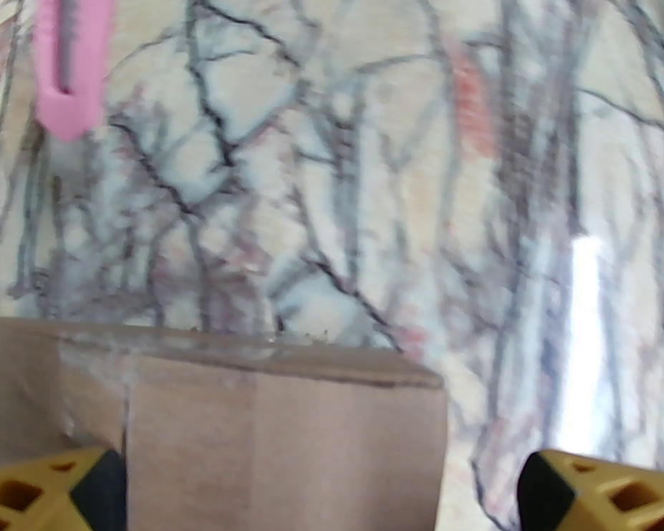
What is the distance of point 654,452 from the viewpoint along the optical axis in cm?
22.7

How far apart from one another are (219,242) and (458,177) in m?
0.14

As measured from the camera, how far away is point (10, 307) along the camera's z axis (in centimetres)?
27.1

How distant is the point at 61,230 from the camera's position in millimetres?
275

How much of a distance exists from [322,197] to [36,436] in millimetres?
200

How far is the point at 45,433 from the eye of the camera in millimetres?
93

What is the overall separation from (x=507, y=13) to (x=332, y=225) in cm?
18.8

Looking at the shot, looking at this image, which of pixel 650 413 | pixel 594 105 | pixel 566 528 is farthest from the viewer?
pixel 594 105

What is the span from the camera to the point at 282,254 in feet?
0.86

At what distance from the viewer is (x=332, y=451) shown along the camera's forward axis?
0.294 ft

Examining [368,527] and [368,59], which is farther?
[368,59]

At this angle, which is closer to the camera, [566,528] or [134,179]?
[566,528]

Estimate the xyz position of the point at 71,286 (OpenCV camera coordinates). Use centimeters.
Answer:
(-16.4, 1.5, 26.9)

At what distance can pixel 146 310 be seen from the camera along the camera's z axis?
263 millimetres

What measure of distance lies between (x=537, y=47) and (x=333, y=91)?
0.457 ft

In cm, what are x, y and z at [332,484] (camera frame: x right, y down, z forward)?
(0.0, 4.4, 8.9)

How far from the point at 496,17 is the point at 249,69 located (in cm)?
16.6

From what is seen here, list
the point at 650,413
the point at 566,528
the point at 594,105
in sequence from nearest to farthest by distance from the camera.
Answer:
the point at 566,528 < the point at 650,413 < the point at 594,105

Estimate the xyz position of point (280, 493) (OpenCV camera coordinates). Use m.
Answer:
(-0.010, 0.046, 0.088)

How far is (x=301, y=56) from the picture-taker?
0.906ft

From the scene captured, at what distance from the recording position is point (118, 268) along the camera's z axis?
268mm

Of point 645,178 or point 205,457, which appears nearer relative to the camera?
point 205,457
